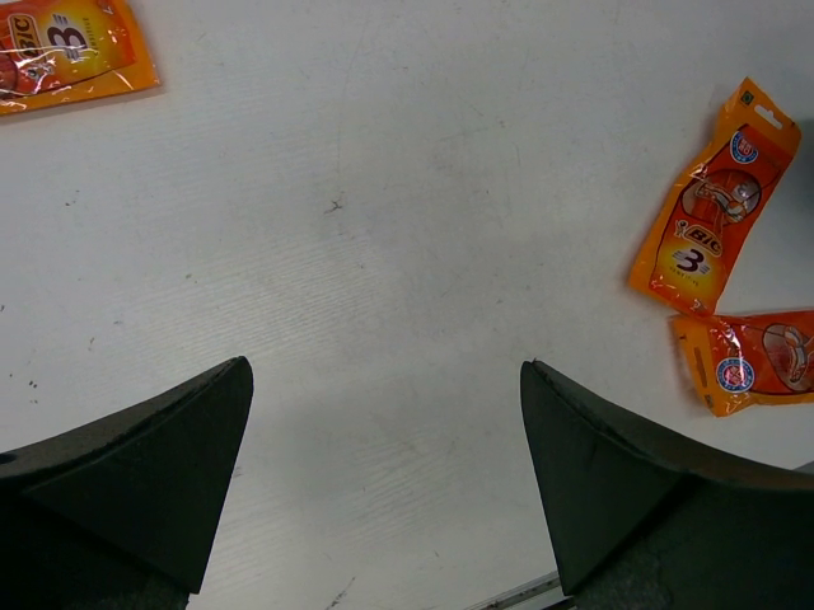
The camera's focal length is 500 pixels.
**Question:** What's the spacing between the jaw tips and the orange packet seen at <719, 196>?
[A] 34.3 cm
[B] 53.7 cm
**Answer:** A

